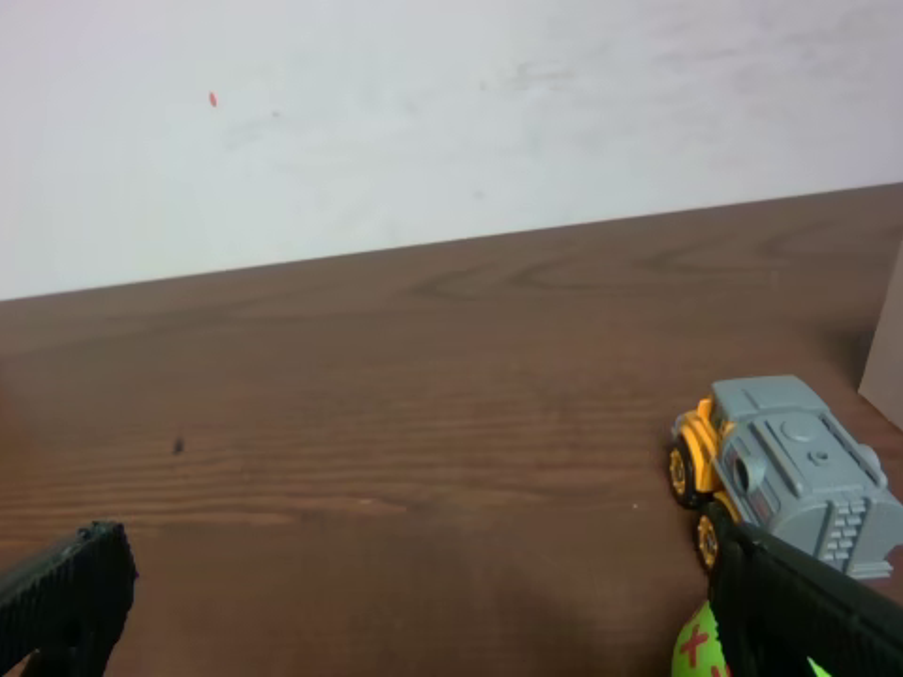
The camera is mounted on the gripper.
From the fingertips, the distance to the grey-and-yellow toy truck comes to 189 millimeters.
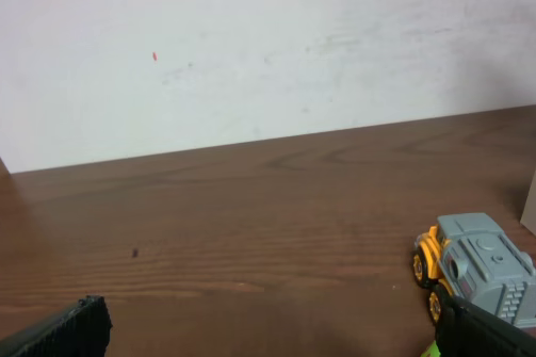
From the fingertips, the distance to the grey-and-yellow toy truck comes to 192 millimeters.
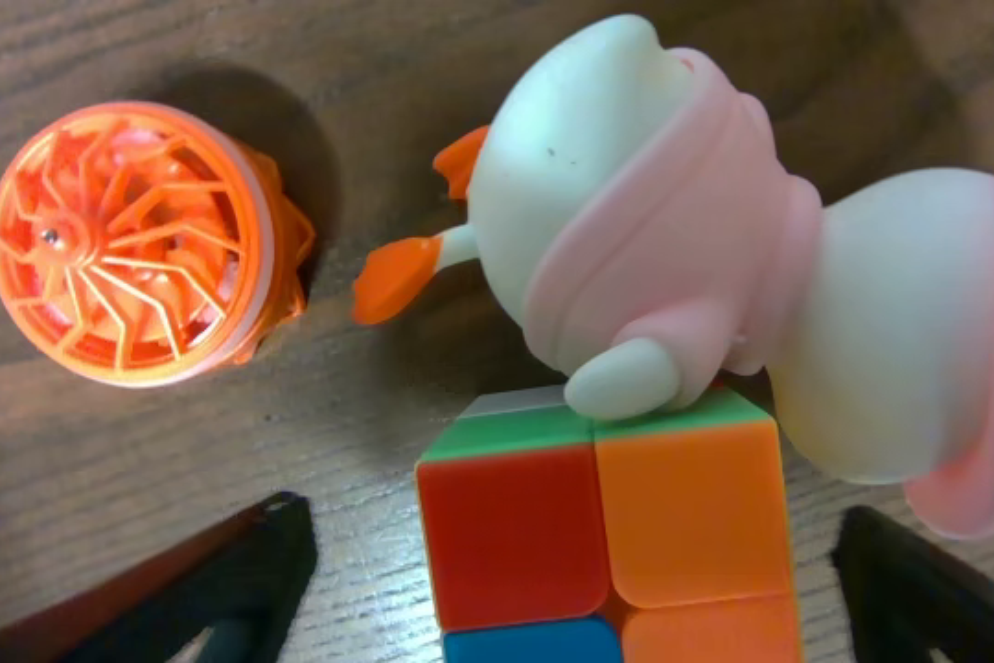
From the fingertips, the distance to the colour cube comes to 18 millimeters.
